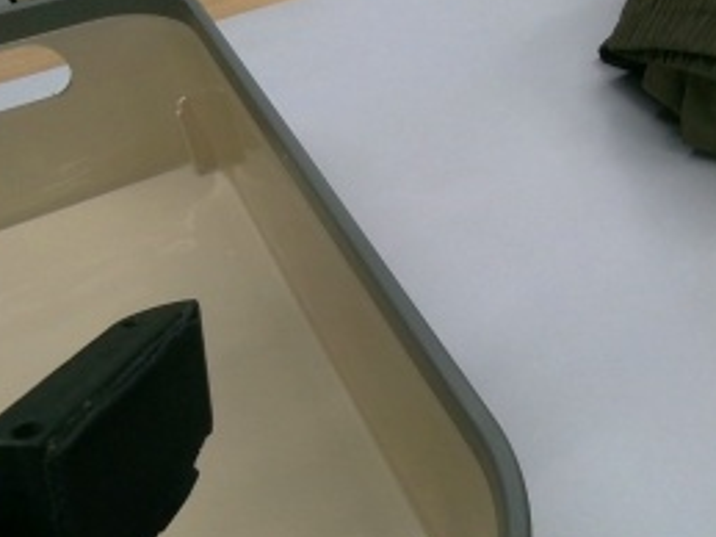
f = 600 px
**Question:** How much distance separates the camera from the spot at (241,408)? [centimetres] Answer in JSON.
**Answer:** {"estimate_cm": 22.5}

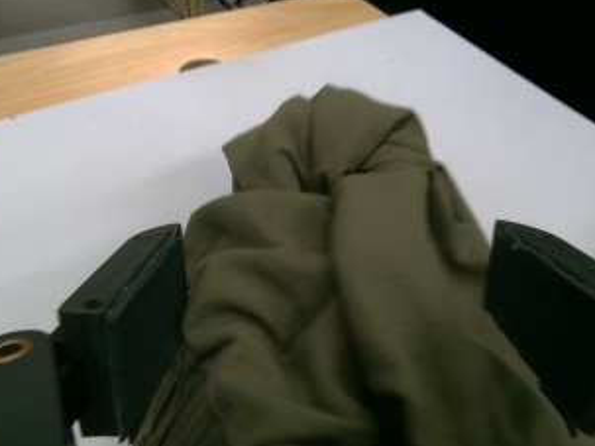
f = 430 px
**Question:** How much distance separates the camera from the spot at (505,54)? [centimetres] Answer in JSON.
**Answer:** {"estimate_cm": 90.7}

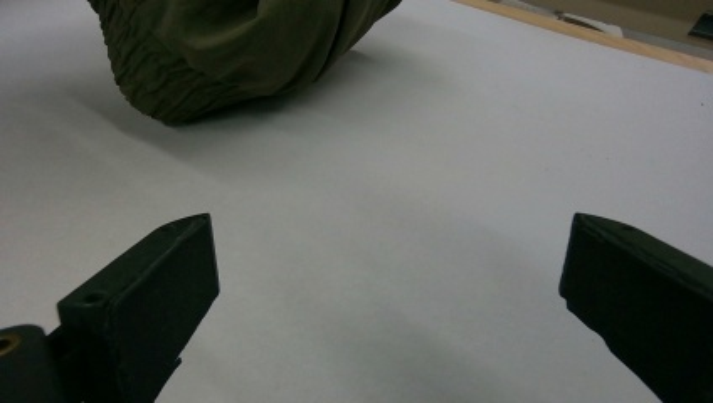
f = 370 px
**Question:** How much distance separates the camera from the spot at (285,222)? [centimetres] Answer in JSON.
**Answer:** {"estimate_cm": 16.4}

